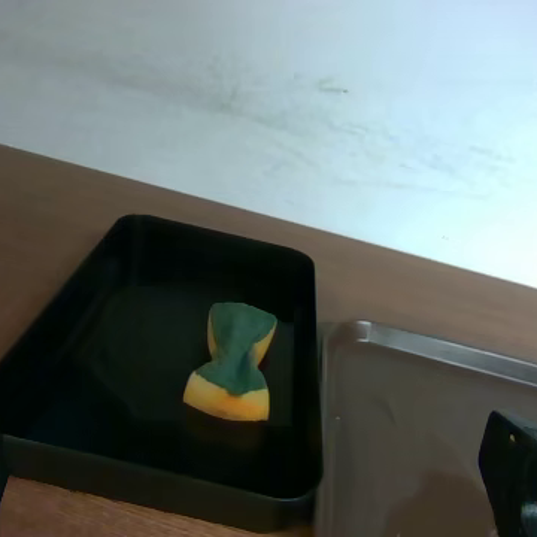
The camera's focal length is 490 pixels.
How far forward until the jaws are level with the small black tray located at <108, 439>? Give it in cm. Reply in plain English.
Something like 14.6cm.
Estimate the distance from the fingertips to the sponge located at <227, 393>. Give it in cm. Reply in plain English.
It's 22.1cm.
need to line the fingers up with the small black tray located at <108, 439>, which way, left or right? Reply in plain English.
Left for the small black tray located at <108, 439>.
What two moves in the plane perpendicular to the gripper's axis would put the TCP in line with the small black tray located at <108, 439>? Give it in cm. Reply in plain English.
The gripper should go 8.4cm to the left and 14.8cm down.
